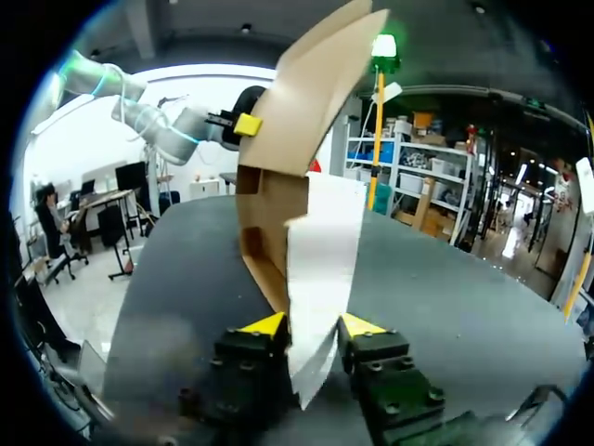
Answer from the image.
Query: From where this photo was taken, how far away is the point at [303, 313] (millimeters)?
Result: approx. 92 millimeters
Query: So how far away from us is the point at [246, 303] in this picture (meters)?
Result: approx. 0.199 meters
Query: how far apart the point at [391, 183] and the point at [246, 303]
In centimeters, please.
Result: approx. 308.4 centimeters
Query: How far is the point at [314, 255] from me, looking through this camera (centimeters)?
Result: approx. 9.4 centimeters
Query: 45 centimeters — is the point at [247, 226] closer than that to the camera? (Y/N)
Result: Y
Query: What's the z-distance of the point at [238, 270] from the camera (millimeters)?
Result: approx. 257 millimeters
